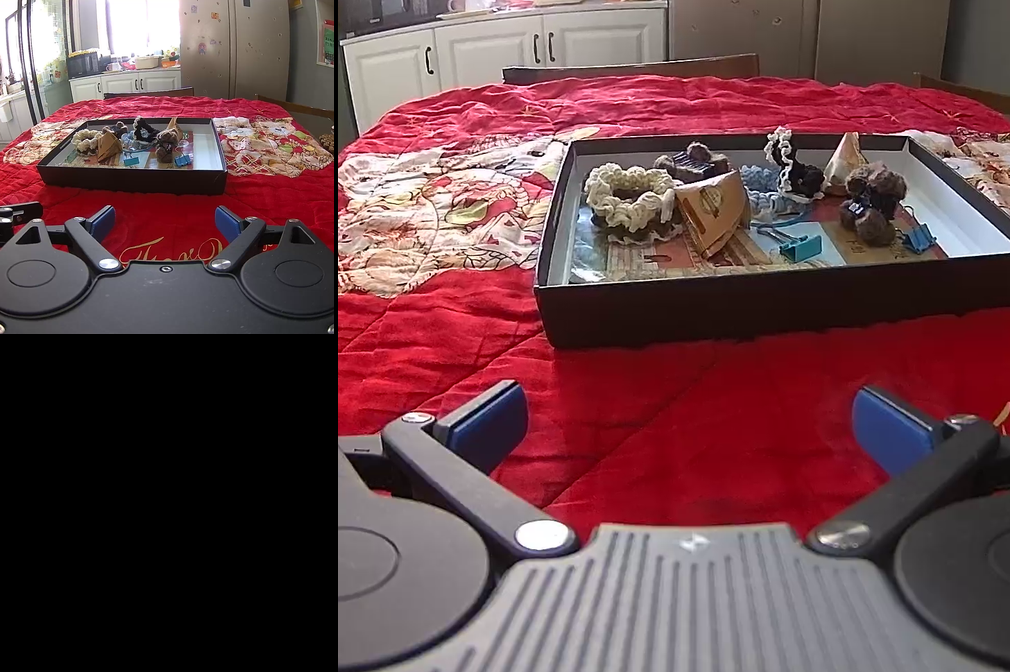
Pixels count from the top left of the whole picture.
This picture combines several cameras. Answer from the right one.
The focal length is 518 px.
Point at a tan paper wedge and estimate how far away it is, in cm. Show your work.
Position in the image: (716, 210)
Edge pixels: (705, 181), (726, 244)
Size in pixels = √((726 - 705)² + (244 - 181)²) = 66 px
Real size ≈ 4.4 cm
Depth = focal length · real size / size in pixels = 518 · 4.4 / 66 = 34.5 cm
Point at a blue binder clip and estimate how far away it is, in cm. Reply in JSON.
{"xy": [921, 239], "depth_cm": 35.5}
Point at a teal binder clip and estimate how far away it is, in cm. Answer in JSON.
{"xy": [802, 246], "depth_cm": 33.8}
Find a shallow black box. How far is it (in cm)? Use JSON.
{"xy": [785, 300], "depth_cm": 27.3}
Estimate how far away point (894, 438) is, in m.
0.11
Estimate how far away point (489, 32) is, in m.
1.73
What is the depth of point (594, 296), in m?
0.26
